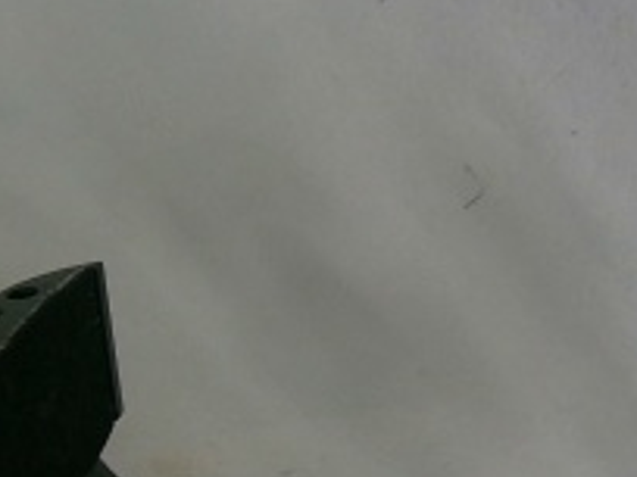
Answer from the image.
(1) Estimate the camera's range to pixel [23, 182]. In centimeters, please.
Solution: 13.1 centimeters
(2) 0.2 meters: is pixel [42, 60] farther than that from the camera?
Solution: no
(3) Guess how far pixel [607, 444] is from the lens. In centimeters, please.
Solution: 13.3 centimeters
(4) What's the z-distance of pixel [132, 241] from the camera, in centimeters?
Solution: 13.1 centimeters
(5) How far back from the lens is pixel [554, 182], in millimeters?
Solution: 124 millimeters
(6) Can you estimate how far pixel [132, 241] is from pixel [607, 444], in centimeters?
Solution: 10.2 centimeters
